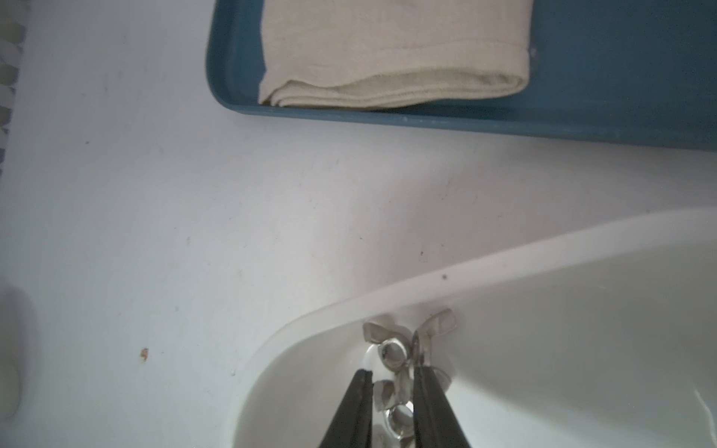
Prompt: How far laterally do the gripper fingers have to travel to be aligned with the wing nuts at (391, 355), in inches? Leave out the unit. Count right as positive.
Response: 0.3

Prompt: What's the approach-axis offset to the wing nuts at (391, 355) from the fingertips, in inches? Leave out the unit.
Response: 0.7

